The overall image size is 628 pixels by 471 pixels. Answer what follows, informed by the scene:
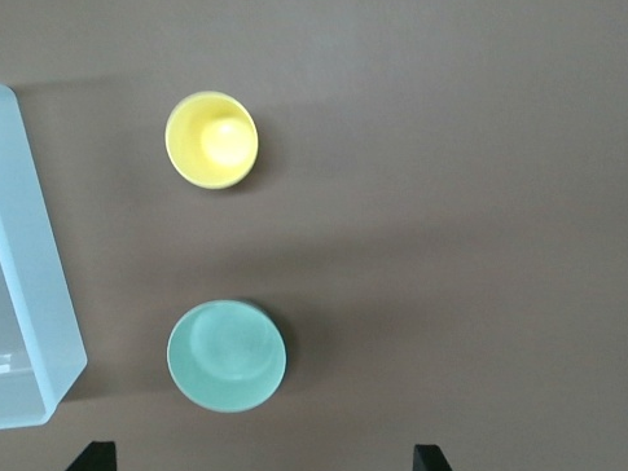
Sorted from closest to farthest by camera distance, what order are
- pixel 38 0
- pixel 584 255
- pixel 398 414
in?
pixel 38 0 < pixel 584 255 < pixel 398 414

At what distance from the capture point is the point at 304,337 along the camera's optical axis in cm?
54.3

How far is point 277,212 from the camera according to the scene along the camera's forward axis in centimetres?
51.4

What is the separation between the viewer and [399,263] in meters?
0.525

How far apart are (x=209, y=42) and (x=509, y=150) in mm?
306

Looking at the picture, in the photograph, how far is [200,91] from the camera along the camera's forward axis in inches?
19.23

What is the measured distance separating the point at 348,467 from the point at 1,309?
1.401ft

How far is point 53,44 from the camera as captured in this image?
1.568 feet

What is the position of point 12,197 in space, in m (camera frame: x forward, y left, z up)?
(0.454, 0.278, 0.035)

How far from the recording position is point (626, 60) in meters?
0.480

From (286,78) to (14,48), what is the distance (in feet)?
0.857

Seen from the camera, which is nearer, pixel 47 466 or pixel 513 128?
pixel 513 128

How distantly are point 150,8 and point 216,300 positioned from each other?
284 mm

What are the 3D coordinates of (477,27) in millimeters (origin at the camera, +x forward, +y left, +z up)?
(473, -149, 190)

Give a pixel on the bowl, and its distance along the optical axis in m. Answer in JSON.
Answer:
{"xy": [227, 356], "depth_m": 0.540}

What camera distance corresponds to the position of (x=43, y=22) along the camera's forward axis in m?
0.473

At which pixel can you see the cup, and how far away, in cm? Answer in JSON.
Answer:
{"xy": [211, 140], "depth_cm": 49.1}

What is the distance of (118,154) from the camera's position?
50.1cm

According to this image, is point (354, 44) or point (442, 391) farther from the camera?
point (442, 391)
